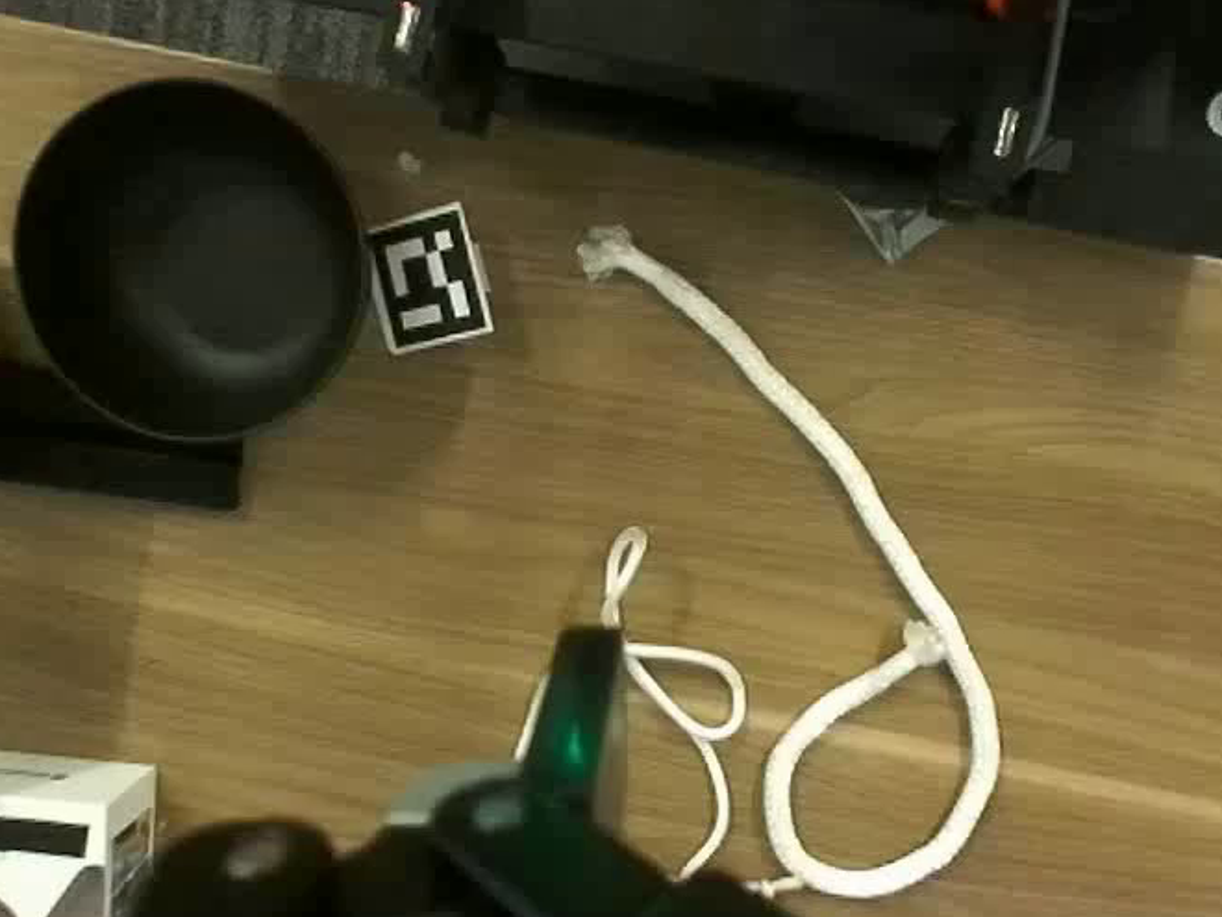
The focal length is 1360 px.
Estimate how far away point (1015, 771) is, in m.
0.745
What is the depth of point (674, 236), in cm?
70.3
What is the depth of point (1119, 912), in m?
0.757
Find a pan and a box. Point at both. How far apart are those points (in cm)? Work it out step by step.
Pan: pixel (191, 265), depth: about 71.0 cm
Box: pixel (19, 827), depth: about 71.3 cm
Difference in the image plane: about 30.8 cm
Depth difference = 71.3 - 71.0 = 0.3 cm
Distance = sqrt(difference in the image plane^2 + depth difference^2) = sqrt(30.8^2 + 0.3^2) = 30.8 cm
